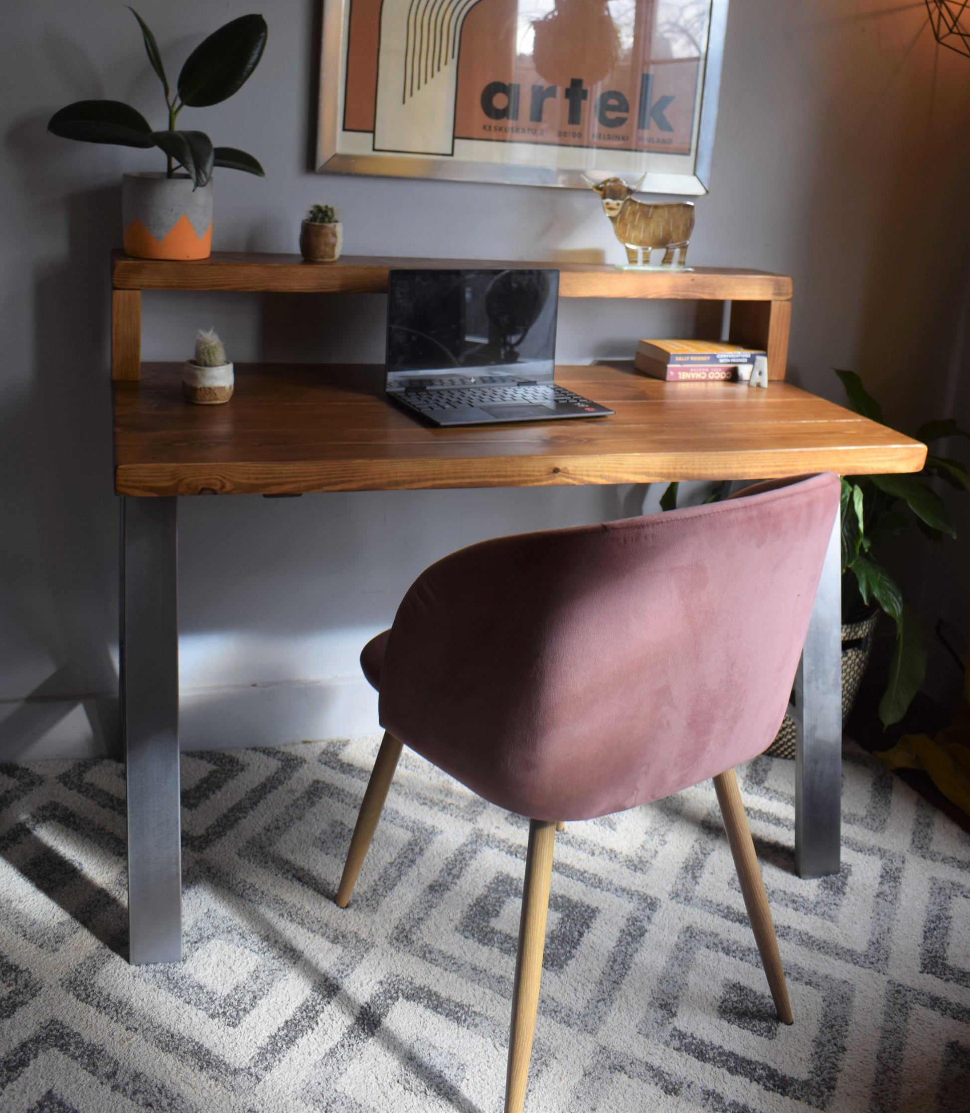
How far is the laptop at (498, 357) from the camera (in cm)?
181.1
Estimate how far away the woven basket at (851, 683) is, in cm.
222.1
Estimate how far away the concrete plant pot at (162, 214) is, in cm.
165.9
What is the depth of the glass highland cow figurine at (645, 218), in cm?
197.0
